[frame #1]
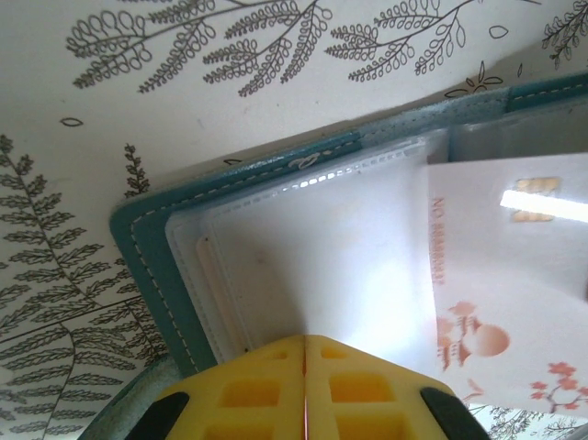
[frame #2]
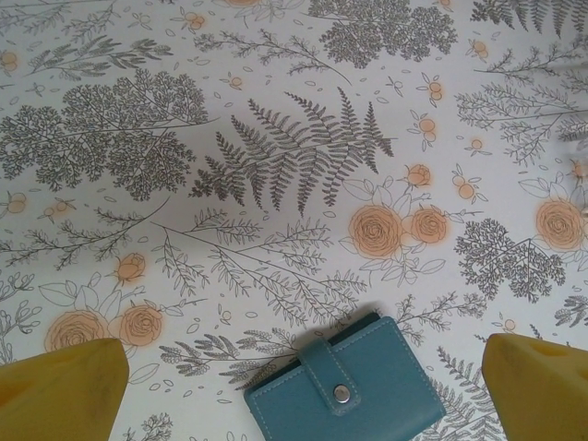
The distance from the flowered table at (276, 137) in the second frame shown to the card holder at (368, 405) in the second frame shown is 20 centimetres.
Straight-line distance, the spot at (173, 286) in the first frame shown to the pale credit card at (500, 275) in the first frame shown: 8 centimetres.
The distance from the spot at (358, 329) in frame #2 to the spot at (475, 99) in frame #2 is 21 centimetres.
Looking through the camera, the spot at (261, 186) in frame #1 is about 8 centimetres away.
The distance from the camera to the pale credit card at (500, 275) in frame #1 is 9 centimetres.
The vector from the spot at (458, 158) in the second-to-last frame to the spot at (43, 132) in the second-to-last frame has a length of 9 centimetres.
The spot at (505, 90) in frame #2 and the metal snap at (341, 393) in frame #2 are 28 centimetres apart.
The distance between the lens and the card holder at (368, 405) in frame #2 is 22 centimetres.
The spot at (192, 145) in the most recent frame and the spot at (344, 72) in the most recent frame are 14 centimetres apart.
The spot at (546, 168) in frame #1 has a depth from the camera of 8 centimetres.
